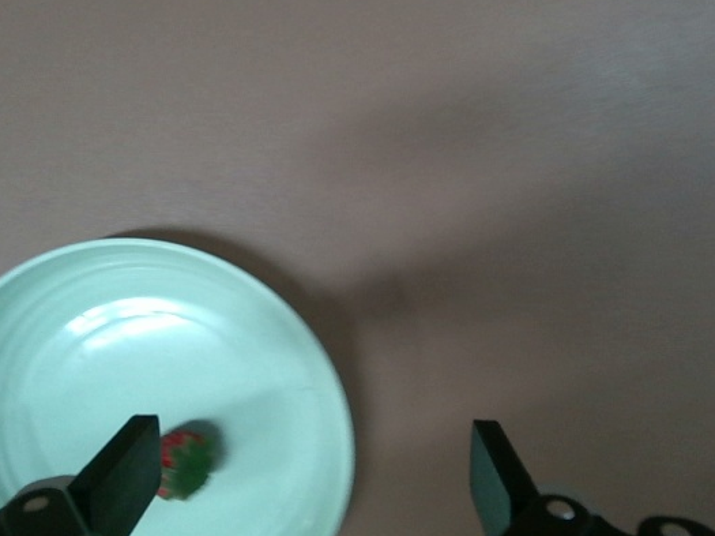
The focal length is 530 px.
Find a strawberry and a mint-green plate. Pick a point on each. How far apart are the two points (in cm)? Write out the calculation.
Strawberry: at (187, 452), depth ≈ 24.6 cm
Mint-green plate: at (105, 332), depth ≈ 25.6 cm
Difference in the image plane ≈ 6.9 cm
Depth difference = 25.6 - 24.6 = 1.0 cm
Distance = sqrt(difference in the image plane^2 + depth difference^2) = sqrt(6.9^2 + 1.0^2) = 7.0 cm
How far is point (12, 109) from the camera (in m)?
0.251
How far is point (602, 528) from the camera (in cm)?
10.4
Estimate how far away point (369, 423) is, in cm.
26.5
